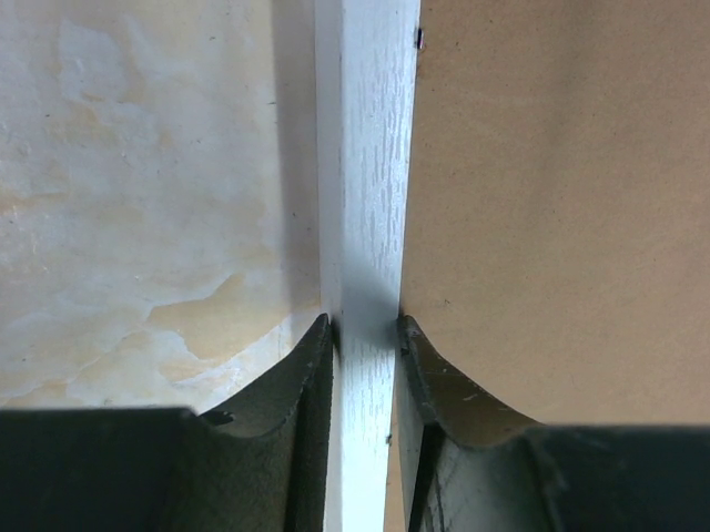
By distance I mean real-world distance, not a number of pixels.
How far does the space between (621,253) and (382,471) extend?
0.12 metres

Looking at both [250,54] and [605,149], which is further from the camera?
[605,149]

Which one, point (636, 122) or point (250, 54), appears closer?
point (250, 54)

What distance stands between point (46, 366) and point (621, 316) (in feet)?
0.66

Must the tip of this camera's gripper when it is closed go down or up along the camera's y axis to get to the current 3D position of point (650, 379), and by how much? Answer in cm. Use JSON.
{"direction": "down", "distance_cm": 3.2}

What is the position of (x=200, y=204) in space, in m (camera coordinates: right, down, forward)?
(-0.042, -0.017, 0.131)

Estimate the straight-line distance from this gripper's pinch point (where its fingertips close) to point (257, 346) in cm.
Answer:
3.8

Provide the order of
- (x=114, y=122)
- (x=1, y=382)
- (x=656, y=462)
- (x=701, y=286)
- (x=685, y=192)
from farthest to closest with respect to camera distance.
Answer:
(x=701, y=286)
(x=685, y=192)
(x=1, y=382)
(x=114, y=122)
(x=656, y=462)

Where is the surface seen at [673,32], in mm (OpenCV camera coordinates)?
(93, -68, 136)

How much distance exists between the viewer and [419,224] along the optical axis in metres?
0.15

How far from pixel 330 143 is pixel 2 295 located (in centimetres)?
9.6

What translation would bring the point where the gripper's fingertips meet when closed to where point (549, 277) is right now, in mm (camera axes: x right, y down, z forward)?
(67, -15, 21)

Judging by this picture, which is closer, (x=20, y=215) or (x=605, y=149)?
(x=20, y=215)

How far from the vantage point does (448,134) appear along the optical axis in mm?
136

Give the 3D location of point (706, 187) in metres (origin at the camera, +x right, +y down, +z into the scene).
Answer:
(0.126, -0.028, 0.168)

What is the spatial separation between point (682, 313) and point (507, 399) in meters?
0.08

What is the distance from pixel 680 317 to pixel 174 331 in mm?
197

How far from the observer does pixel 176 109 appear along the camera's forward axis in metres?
0.12

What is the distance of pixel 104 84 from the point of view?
0.365ft

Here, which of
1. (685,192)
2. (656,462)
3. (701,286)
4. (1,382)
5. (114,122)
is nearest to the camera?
(656,462)

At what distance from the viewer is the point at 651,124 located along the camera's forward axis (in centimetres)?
15.1

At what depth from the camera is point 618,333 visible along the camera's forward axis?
0.19 metres

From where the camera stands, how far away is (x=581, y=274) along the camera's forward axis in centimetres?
17.3

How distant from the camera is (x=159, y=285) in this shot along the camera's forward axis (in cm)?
13.9

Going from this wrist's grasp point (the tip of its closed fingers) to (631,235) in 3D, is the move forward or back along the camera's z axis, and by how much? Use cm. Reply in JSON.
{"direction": "forward", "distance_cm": 2.0}

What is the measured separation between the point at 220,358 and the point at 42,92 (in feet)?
0.29

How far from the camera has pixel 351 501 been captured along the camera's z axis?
170 mm
